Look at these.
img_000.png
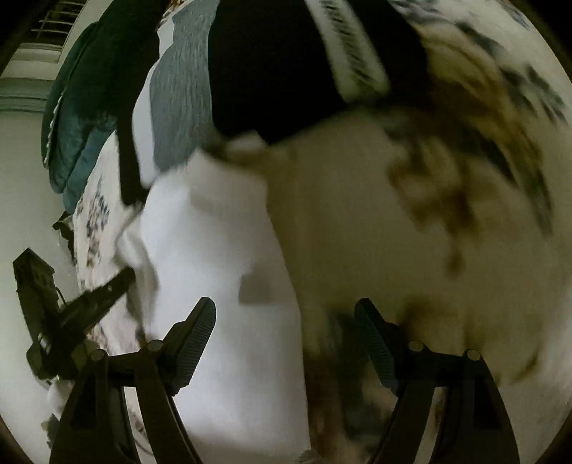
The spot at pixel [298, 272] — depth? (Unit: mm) It's 132 mm away.
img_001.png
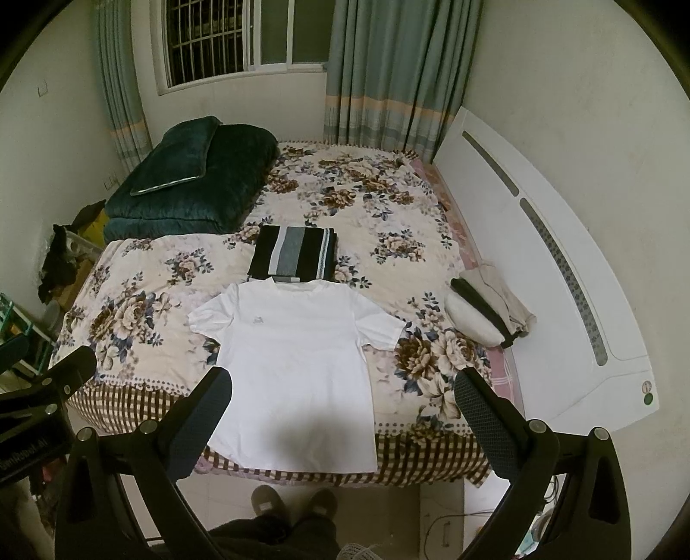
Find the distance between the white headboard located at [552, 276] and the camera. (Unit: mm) The depth is 680 mm.
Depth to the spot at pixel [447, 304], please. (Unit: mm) 852 mm from the camera.
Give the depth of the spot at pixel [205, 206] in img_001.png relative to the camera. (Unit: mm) Estimated at 924 mm.
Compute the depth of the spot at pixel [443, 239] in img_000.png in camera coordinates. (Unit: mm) Approximately 92 mm.
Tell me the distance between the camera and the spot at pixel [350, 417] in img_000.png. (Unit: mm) About 112 mm from the camera.
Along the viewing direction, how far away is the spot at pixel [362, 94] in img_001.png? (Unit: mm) That's 1359 mm.
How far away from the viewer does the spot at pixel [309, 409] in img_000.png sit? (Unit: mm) It's 127 mm away.
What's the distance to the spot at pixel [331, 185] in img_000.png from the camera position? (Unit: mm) 122 mm from the camera.
